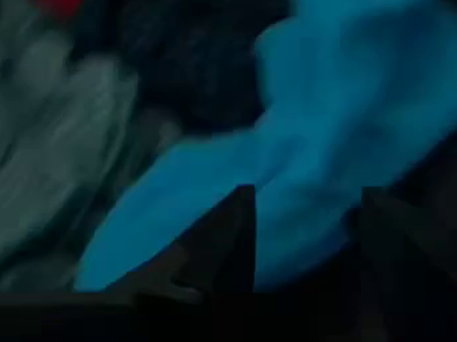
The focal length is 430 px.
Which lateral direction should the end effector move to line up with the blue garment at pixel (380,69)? right
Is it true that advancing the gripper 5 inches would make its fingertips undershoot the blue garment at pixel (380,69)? Nope.
